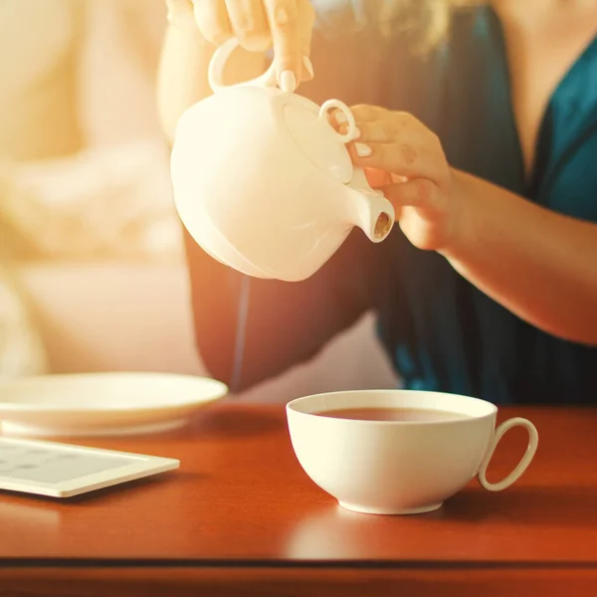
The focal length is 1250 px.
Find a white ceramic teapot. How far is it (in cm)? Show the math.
Position in the image: (269, 179)
Edges: (193, 105), (338, 245)
Size in the image = √((338 − 193)² + (245 − 105)²) = 202 px
True size ≈ 11.1 cm
Distance from the camera = focal length × true size / size in the image = 1250 × 11.1 / 202 = 68.7 cm
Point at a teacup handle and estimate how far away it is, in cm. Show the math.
Position in the image: (522, 461)
Edges: (488, 490), (528, 421)
Size in the image = √((528 − 488)² + (490 − 421)²) = 80 px
True size ≈ 4.4 cm
Distance from the camera = focal length × true size / size in the image = 1250 × 4.4 / 80 = 68.8 cm
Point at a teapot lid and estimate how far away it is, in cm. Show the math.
Position in the image: (320, 135)
Edges: (291, 95), (351, 179)
Size in the image = √((351 − 291)² + (179 − 95)²) = 103 px
True size ≈ 5.8 cm
Distance from the camera = focal length × true size / size in the image = 1250 × 5.8 / 103 = 70.4 cm
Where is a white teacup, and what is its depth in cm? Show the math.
Position in the image: (400, 448)
Edges: (293, 446), (535, 450)
Size in the image = √((535 − 293)² + (450 − 446)²) = 242 px
True size ≈ 12.6 cm
Distance from the camera = focal length × true size / size in the image = 1250 × 12.6 / 242 = 65.1 cm
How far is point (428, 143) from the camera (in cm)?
81.9
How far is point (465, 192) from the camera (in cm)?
91.6
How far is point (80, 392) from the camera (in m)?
0.98
